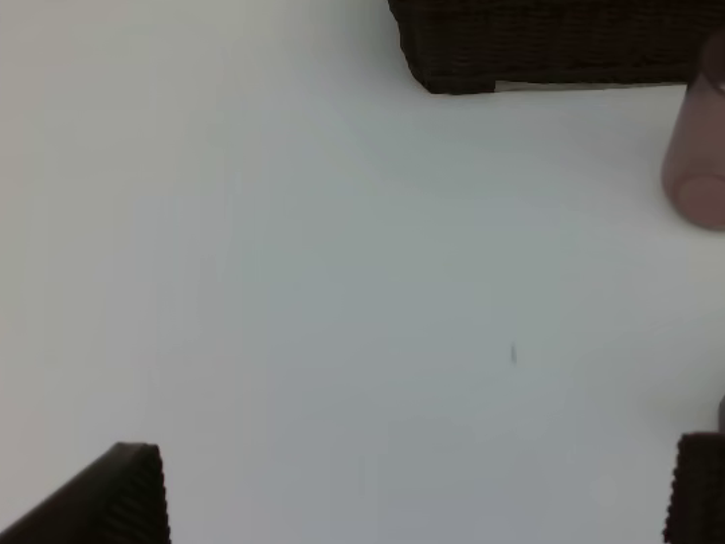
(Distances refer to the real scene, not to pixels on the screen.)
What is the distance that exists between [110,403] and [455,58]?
301mm

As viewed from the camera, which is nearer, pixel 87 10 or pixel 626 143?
pixel 626 143

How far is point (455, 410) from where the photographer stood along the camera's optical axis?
16.77 inches

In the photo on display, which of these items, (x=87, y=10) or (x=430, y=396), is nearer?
(x=430, y=396)

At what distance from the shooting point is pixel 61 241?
0.508 meters

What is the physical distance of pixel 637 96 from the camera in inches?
22.20

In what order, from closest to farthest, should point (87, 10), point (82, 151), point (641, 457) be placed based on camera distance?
1. point (641, 457)
2. point (82, 151)
3. point (87, 10)

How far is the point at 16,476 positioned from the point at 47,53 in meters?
0.343

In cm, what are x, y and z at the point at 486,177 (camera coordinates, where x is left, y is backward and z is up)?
(-8.1, -52.7, 6.1)

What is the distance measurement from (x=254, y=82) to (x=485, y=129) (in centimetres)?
17.2

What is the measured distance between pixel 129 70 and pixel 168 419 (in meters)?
0.295

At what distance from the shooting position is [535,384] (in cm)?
43.3

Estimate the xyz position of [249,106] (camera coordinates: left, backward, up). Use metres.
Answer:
(0.080, -0.578, 0.117)

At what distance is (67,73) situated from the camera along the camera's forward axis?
23.91 inches

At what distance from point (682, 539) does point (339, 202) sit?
1.365 ft

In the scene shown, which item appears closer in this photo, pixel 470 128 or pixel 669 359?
pixel 669 359

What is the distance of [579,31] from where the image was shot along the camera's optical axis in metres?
0.510

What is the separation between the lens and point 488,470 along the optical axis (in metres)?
0.405

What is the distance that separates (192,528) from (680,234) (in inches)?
12.70

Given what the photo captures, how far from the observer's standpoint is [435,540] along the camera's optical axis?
0.385 m

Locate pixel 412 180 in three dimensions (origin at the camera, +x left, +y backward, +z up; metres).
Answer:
(-0.033, -0.528, 0.059)

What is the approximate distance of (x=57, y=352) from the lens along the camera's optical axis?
45.8 cm

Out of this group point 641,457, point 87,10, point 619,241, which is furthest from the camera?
point 87,10
